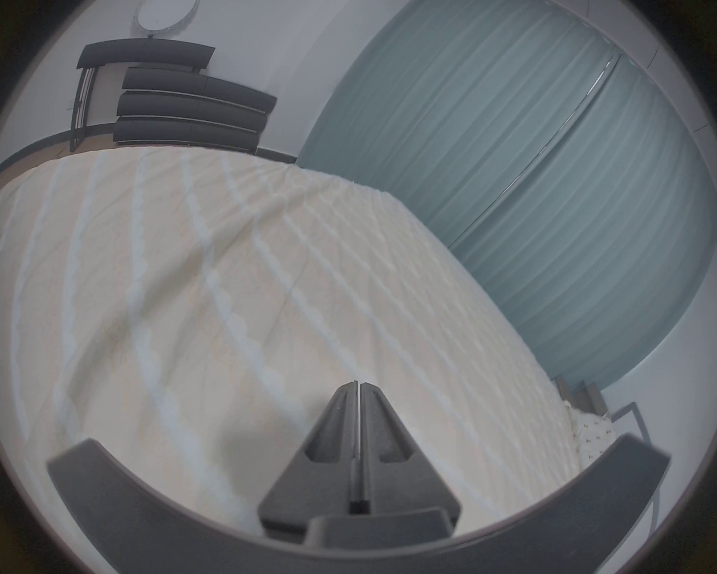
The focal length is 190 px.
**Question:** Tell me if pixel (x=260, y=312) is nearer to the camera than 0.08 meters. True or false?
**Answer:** False.

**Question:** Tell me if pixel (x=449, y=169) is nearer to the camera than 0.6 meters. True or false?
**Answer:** False.

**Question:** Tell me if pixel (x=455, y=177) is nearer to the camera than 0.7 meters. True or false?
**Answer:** False.

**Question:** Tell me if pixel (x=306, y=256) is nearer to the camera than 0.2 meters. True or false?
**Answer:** False.

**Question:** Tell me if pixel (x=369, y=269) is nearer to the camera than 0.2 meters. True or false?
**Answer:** False.

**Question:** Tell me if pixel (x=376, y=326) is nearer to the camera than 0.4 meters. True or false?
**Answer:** True.

